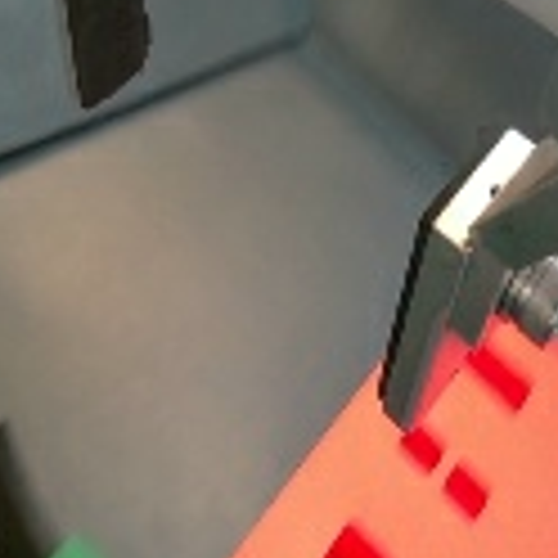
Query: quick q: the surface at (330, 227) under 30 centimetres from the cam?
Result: no
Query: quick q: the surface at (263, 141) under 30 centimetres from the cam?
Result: no
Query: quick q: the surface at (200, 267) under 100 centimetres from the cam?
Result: yes
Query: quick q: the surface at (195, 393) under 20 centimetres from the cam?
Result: no
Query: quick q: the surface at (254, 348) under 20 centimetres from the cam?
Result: no
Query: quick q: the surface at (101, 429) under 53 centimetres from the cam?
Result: yes
